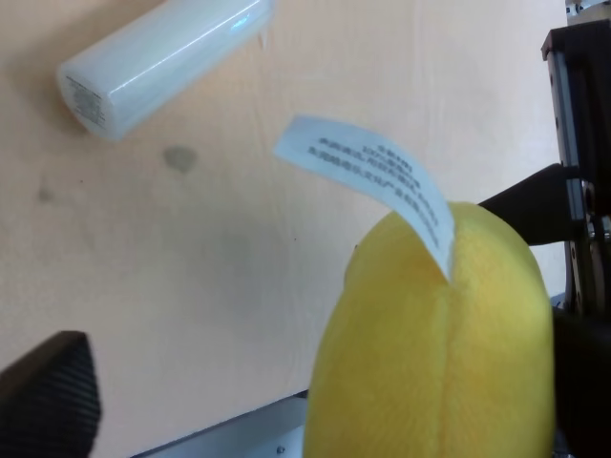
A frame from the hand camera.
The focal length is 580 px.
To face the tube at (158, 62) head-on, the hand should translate 8.4 centimeters to the left and 2.9 centimeters up.
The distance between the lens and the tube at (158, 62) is 32.6 centimeters.
